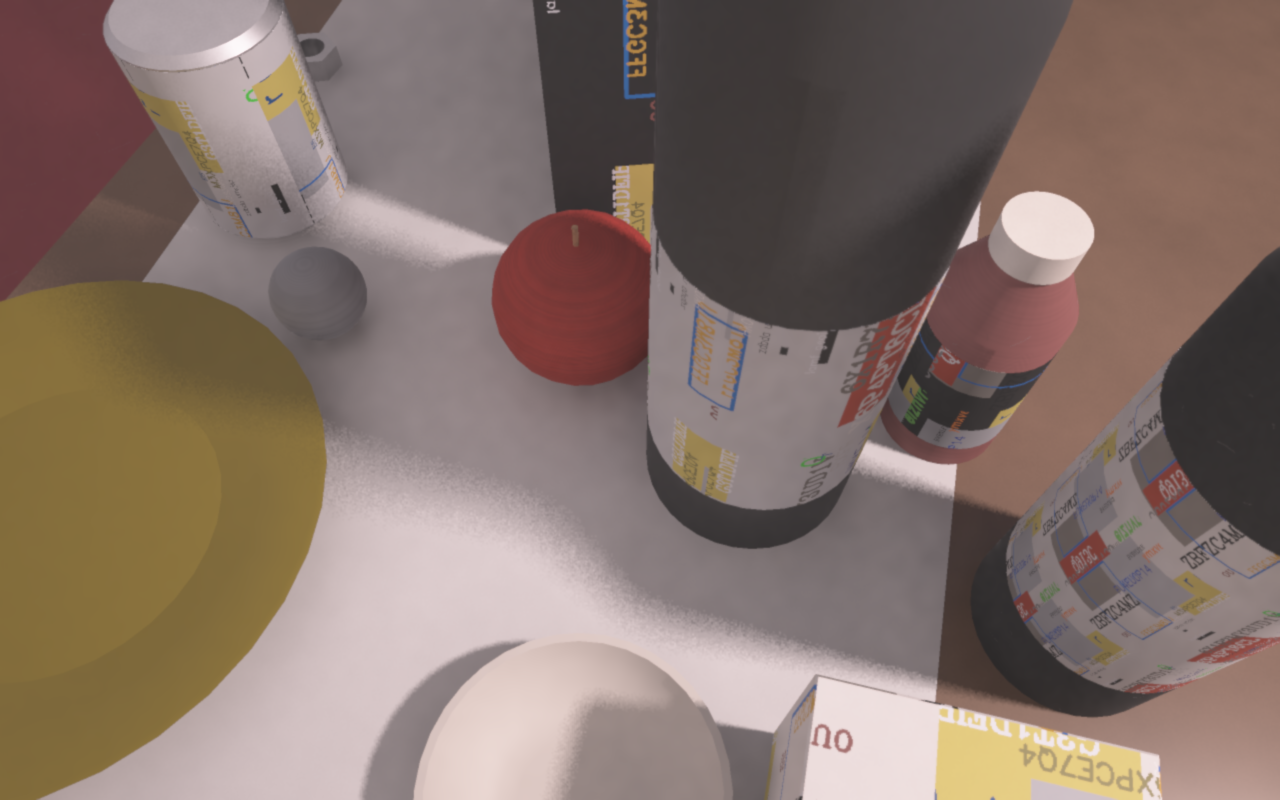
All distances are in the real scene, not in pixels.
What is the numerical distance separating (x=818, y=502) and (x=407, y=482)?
174 millimetres

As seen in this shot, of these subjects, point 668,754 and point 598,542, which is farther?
point 598,542

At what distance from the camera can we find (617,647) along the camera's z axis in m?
0.318

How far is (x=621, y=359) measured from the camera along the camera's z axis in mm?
368

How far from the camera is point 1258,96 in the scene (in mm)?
512

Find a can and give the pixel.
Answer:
(233, 108)

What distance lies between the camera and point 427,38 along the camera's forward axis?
53.3cm

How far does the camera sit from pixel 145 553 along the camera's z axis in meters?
0.359

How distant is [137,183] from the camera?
47.1cm

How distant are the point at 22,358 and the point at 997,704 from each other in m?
0.441

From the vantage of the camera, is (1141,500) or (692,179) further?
(1141,500)

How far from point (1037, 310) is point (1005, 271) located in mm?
19

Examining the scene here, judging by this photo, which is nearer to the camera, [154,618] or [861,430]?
[861,430]

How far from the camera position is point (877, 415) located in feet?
1.008

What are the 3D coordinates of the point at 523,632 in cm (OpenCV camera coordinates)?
(-4.6, 9.2, 34.7)

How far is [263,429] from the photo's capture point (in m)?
0.379

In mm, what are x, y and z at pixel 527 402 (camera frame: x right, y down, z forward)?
(-51, 1, 401)

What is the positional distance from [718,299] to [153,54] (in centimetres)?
27.4

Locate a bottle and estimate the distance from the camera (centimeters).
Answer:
[990, 330], 31.1 centimeters
